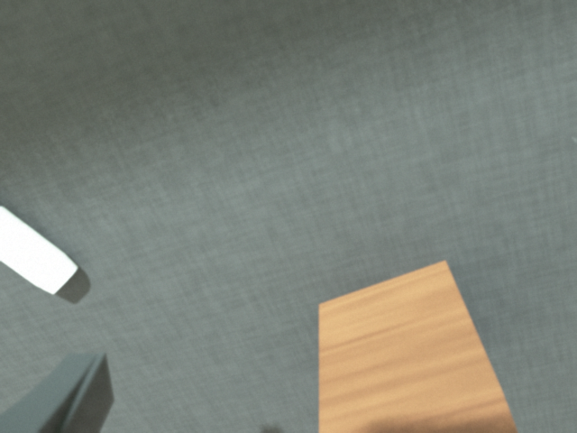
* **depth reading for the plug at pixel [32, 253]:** 15.2 cm
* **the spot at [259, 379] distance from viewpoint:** 18.1 cm
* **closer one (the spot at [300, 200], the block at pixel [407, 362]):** The block at pixel [407, 362]
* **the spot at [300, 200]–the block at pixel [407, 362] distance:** 5.5 cm
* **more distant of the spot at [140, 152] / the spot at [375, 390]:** The spot at [140, 152]
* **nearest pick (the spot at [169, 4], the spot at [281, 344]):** The spot at [169, 4]
